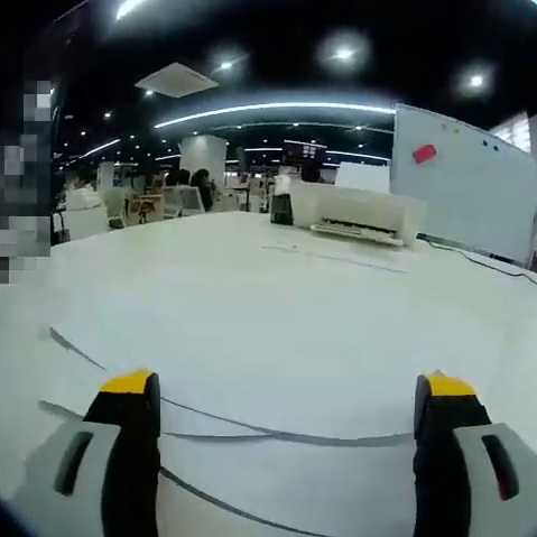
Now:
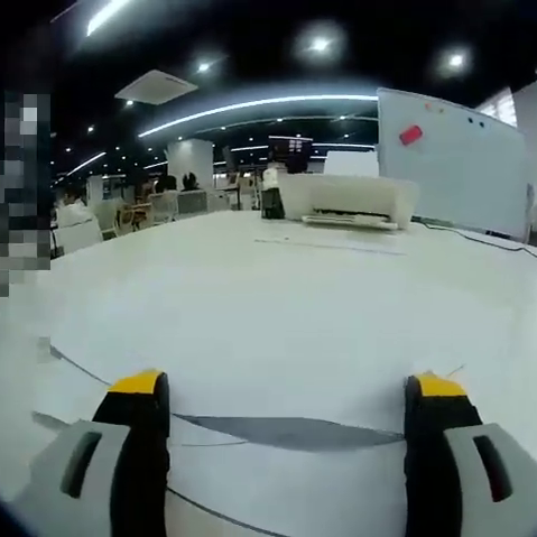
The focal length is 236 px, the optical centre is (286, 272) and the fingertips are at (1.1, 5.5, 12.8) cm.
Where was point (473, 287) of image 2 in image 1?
[471, 310]
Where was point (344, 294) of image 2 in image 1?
[347, 308]
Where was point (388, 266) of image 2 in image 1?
[391, 283]
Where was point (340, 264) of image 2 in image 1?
[344, 277]
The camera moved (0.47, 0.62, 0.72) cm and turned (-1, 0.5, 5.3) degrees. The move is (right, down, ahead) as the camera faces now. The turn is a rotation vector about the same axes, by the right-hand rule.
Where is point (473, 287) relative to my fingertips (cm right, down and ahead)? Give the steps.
In image 1: (471, 310)
Lens distortion: too large to triangulate
Depth ≈ 23.6 cm
Right of the camera ≈ 24.3 cm
Down from the camera ≈ 1.9 cm
From the fingertips = (right, down, depth) - fingertips = (24.3, 1.9, 23.6) - (1.1, 5.5, 12.8) = (23.2, -3.6, 10.8) cm
Would the fingertips close on that exact spot? no
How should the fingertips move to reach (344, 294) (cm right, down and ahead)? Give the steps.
In image 1: (347, 308)
Lens distortion: small
Corrected for the turn = (347, 308) rotated by (1, -0.5, -5.3) degrees = (348, 298)
Parallax in x = 348 - 344 = 4 px, too small to triangulate
Depth ≈ 22.6 cm
Right of the camera = (x - centre x) * depth / focal length = (344 - 286) * 22.6 / 236 = 5.6 cm
Down from the camera = (y - centre y) * depth / focal length = (294 - 272) * 22.6 / 236 = 2.1 cm
From the fingertips = (right, down, depth) - fingertips = (5.6, 2.1, 22.6) - (1.1, 5.5, 12.8) = (4.5, -3.4, 9.8) cm
Would the fingertips close on that exact spot? no
